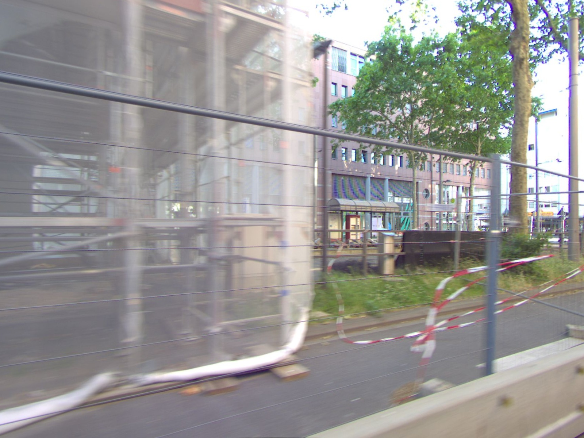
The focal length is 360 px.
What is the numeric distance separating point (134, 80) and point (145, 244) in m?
2.06

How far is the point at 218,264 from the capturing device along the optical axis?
3436mm

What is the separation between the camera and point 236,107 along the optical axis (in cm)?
162

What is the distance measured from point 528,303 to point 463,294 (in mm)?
1095

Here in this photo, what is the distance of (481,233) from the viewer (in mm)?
2815

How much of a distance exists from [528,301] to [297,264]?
4.82m

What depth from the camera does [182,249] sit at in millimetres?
3374

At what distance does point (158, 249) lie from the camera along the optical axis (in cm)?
325

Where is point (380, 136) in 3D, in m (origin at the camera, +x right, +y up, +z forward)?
(0.53, 0.47, 2.18)

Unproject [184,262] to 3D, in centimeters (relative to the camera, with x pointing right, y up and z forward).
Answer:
(-101, -39, 332)

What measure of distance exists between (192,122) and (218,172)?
512 mm

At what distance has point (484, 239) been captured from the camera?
2794 millimetres

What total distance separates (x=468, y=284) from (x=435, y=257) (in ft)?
3.78

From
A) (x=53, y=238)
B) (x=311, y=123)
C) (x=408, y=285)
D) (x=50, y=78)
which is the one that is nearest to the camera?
(x=50, y=78)

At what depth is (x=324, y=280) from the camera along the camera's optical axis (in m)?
6.33

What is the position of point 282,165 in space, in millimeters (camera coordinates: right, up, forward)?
(-115, 619, 4346)

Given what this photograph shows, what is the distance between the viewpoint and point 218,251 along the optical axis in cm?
333

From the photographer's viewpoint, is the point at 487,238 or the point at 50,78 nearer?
the point at 50,78

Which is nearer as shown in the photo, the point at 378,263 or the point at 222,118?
the point at 222,118

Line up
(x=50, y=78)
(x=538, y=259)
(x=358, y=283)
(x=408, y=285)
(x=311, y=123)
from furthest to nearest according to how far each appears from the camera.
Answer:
(x=538, y=259), (x=408, y=285), (x=358, y=283), (x=311, y=123), (x=50, y=78)

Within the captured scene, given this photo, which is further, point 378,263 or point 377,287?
point 378,263

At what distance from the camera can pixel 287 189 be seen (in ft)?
15.4

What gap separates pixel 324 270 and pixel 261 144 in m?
2.95
